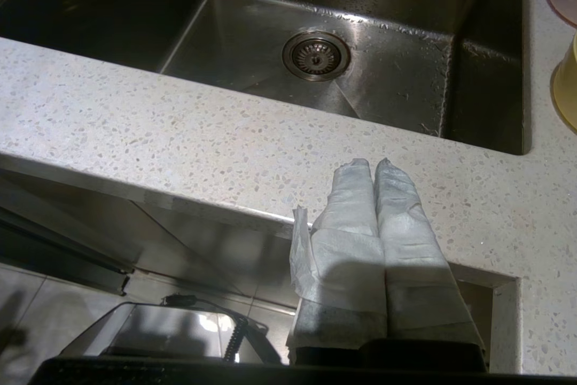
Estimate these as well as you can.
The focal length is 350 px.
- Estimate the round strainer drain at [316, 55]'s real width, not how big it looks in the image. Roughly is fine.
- 11 cm.
